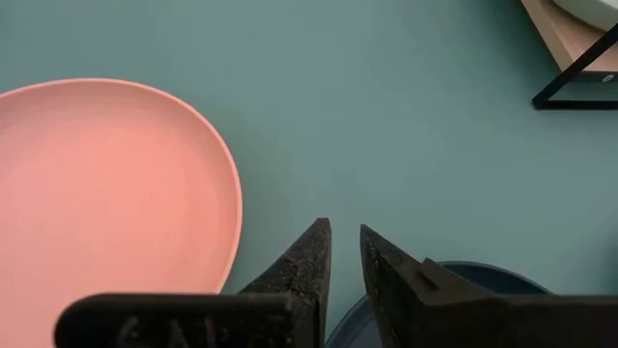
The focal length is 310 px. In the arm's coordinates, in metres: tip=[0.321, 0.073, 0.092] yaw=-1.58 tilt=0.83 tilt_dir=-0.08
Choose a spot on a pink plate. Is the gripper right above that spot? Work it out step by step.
Pink plate: pixel (106, 203)
Where the gripper would land: (314, 275)
Gap right in the image ≈ -0.133 m
Gap up in the image ≈ 0.040 m
Image right, in the arm's axes = (cos(yaw), sin(yaw)) = (cos(-1.58), sin(-1.58)) = (-0.009, -1.000)
Image up, in the arm's axes = (-sin(yaw), cos(yaw)) = (1.000, -0.009)
Move = gap right × image right + gap up × image up = -0.133 × (-0.009, -1.000) + 0.040 × (1.000, -0.009) = (0.041, 0.133) m
Target = tip + move = (0.321, 0.073) + (0.041, 0.133) = (0.362, 0.206) m
Distance to move = √(0.041² + 0.133²) = 0.139 m
Lined up (within 0.02 m)? 0.139 ≥ 0.02, so no
